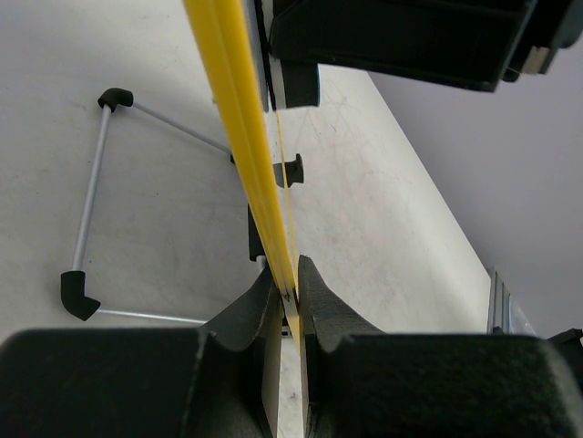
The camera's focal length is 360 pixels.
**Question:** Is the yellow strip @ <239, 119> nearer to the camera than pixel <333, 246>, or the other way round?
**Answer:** The yellow strip @ <239, 119> sits closer.

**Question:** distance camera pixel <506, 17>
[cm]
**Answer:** Pixel <506, 17> sits about 11.5 centimeters away.

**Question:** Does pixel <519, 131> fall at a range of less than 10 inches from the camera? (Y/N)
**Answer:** N.

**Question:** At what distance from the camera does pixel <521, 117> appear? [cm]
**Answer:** Maybe 67.0 centimeters.

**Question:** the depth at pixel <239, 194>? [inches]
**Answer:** Its depth is about 12.0 inches.

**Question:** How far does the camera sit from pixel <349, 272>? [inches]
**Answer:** Roughly 14.8 inches.

